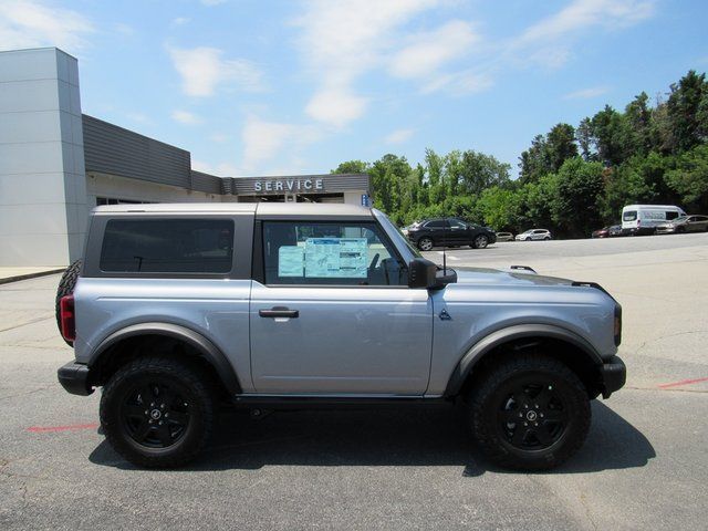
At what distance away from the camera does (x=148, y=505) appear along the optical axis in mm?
3172

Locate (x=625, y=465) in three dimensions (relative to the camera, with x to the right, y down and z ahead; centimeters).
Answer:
(188, 139, 365)

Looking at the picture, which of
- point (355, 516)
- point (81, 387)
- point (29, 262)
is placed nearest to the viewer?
point (355, 516)

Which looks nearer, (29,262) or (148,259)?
(148,259)

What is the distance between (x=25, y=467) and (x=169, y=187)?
82.7 ft

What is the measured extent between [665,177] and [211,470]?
60500 millimetres

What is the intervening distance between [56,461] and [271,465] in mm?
1555

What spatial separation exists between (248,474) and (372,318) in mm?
1363

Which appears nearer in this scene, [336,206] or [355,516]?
[355,516]

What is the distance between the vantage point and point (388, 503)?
3158 mm

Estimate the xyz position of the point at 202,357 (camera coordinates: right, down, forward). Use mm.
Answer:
(-1067, 653, 3719)

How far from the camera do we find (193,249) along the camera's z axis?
3.68m

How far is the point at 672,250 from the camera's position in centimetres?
1802

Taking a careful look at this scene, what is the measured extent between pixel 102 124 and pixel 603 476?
71.0 ft

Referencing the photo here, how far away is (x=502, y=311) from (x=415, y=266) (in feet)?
2.20

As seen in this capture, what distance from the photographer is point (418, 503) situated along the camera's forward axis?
3.15m

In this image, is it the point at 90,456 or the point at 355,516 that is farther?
the point at 90,456

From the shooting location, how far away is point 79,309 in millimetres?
3564

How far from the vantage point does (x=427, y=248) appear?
25.8 m

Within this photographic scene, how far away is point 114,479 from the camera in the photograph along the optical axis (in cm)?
351

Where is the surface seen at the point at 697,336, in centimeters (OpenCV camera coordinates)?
(460, 96, 705)

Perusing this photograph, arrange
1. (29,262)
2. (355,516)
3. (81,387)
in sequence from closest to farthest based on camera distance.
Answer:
(355,516) → (81,387) → (29,262)

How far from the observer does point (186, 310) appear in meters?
3.53
